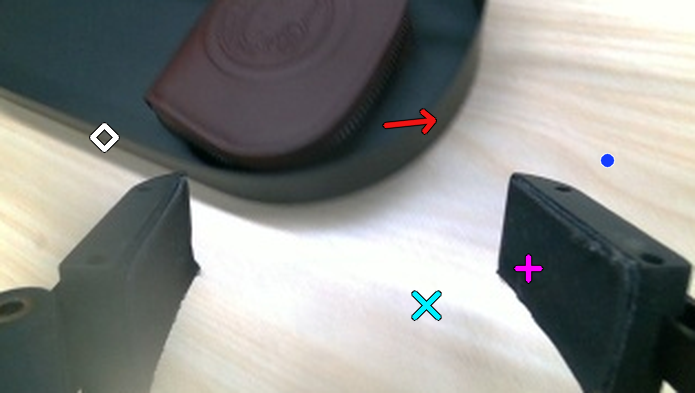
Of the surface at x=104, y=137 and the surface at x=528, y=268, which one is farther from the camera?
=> the surface at x=104, y=137
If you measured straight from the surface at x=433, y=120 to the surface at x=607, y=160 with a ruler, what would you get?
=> 6.3 cm
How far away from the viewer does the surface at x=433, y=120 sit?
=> 16.8 cm
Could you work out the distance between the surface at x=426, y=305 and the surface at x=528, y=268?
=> 7.2 cm
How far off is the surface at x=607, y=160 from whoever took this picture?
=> 17.4 cm
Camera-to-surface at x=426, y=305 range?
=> 16.6 cm
